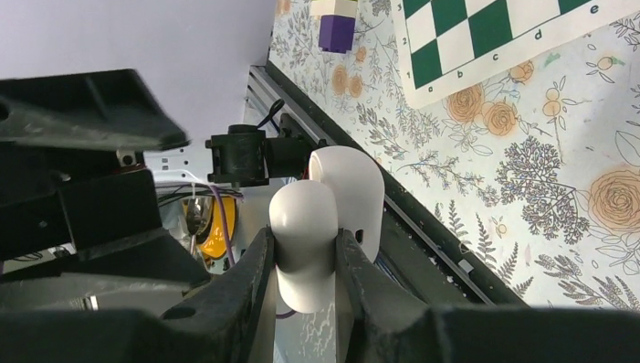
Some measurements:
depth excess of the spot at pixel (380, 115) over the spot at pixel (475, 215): 110 mm
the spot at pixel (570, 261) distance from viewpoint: 284 mm
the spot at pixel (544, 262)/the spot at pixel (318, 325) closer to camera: The spot at pixel (544, 262)
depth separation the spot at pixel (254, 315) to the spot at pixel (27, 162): 111 mm
